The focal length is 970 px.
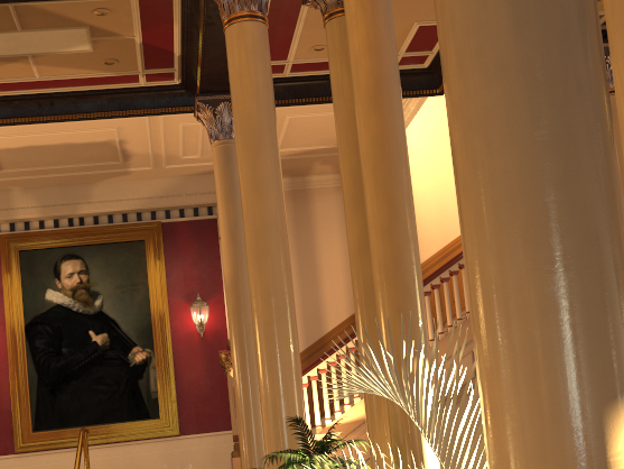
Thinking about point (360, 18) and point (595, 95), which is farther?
point (360, 18)

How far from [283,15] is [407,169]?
3586 millimetres

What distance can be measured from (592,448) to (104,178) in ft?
45.8

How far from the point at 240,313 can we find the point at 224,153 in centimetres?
182

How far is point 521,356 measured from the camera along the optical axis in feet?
6.48

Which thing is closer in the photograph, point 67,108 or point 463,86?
point 463,86

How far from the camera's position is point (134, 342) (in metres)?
15.3

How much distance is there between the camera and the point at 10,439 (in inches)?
582

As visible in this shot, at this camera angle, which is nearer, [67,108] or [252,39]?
[252,39]

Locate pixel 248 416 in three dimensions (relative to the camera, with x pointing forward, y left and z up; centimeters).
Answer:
(1049, 66, -199)

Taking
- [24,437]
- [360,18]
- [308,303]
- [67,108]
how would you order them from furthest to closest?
1. [308,303]
2. [24,437]
3. [67,108]
4. [360,18]

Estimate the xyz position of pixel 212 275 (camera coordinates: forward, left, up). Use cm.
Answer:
(1576, 159, -67)

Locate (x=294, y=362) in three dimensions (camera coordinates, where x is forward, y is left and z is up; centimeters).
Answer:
(752, 12, -100)

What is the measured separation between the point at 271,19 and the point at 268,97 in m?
2.45

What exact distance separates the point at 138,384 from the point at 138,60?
619cm

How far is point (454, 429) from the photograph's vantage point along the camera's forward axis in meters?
2.46

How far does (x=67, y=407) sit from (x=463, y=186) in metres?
13.8

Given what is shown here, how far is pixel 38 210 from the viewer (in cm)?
1525

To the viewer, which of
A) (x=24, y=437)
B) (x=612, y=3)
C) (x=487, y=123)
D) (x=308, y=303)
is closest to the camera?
(x=487, y=123)

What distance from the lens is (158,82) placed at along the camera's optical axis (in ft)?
37.4

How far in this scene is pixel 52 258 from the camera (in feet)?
50.7

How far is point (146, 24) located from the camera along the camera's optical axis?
32.6 feet

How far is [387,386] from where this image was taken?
2484 mm
